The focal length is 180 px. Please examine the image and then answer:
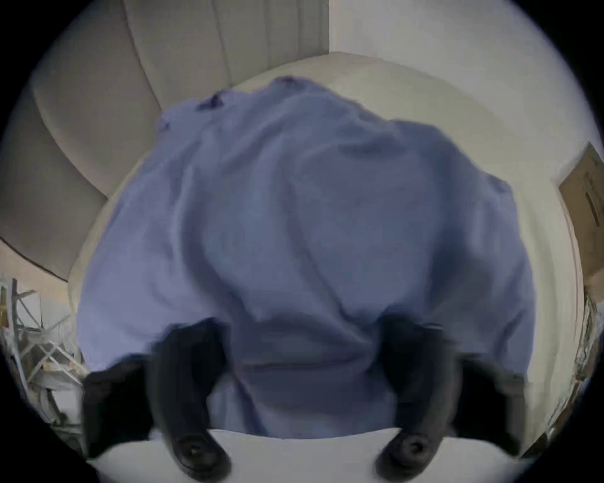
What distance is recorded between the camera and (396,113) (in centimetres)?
17.9

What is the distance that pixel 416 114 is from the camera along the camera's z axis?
0.18 meters
